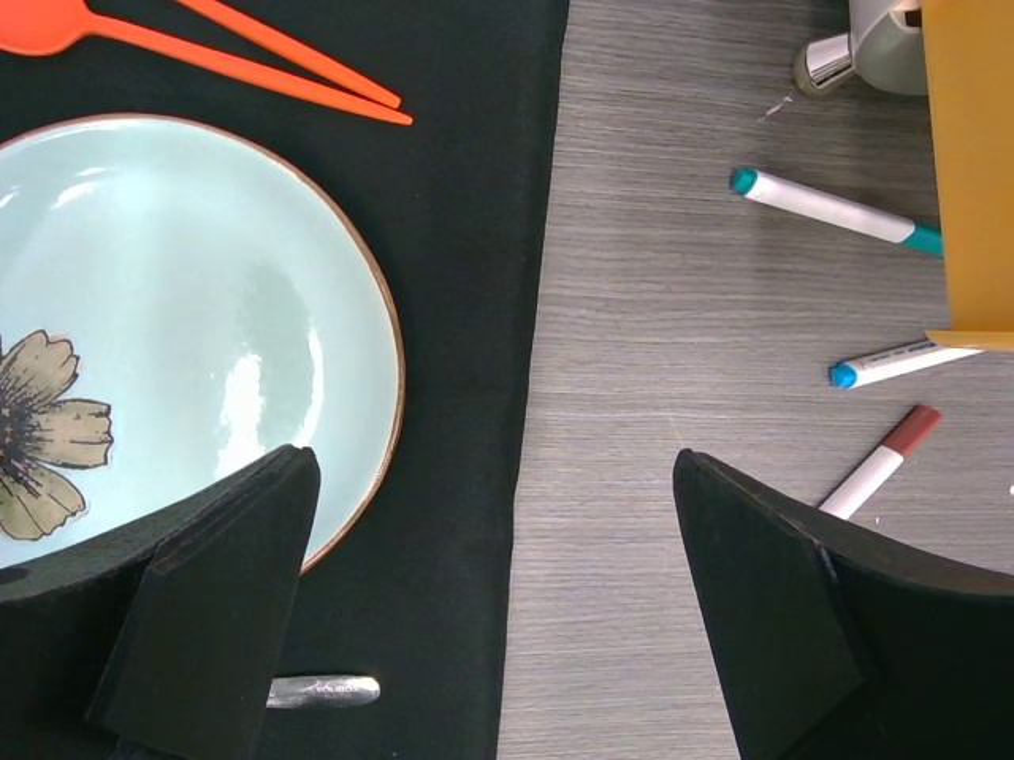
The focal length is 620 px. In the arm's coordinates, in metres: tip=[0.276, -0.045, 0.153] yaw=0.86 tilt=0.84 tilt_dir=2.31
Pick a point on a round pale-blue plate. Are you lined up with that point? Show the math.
Round pale-blue plate: at (190, 317)
Spot straight below the gripper: (460, 412)
Offset right in the image ≈ -0.112 m
Offset up in the image ≈ 0.041 m
Image right, in the arm's axes = (cos(yaw), sin(yaw)) = (cos(0.86), sin(0.86)) = (0.652, 0.758)
Image up, in the arm's axes = (-sin(yaw), cos(yaw)) = (-0.758, 0.652)
Move = offset right * image right + offset up * image up = -0.112 * (0.652, 0.758) + 0.041 * (-0.758, 0.652) = (-0.104, -0.058) m
Goal = tip + move = (0.276, -0.045) + (-0.104, -0.058) = (0.172, -0.103) m
Distance to move = sqrt((-0.104)^2 + (-0.058)^2) = 0.119 m
Lined up (within 0.02 m)? 0.119 >= 0.02, so no
